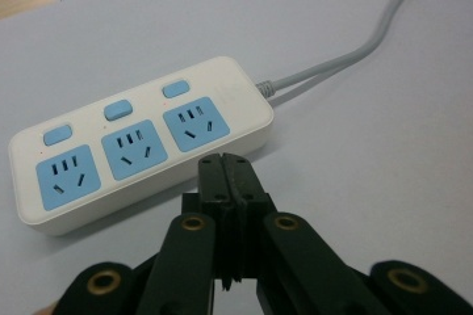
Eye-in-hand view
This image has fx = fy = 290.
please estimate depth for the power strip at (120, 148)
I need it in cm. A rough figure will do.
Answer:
18
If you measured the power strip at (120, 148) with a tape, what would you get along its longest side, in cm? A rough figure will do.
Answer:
16
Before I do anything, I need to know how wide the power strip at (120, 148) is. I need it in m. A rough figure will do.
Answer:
0.07
